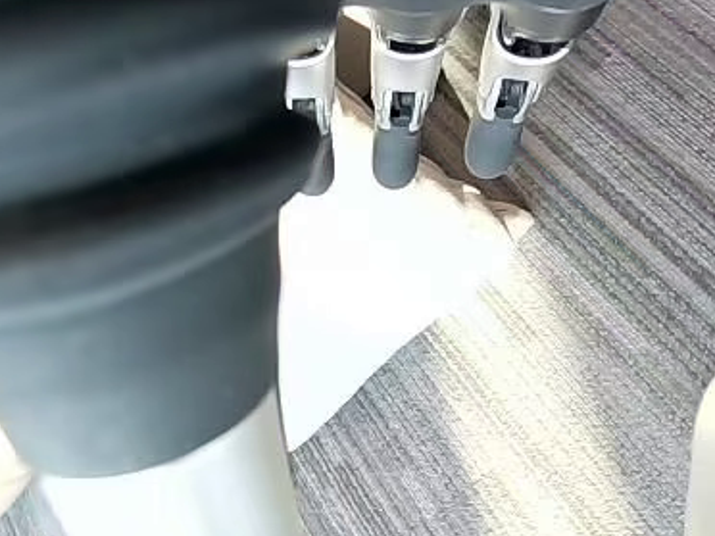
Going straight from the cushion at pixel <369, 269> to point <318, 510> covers 326 mm.
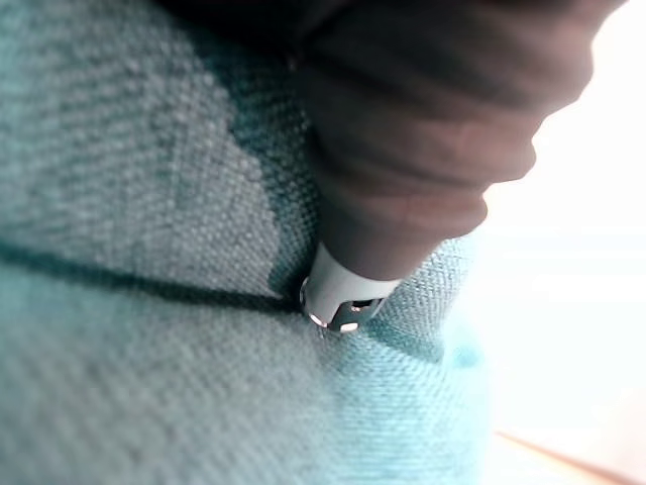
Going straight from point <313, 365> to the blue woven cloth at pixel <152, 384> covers 43 mm.
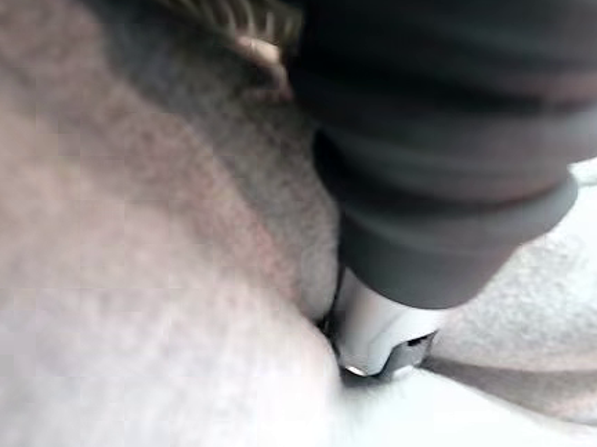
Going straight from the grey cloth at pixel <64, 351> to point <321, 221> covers 43 mm.
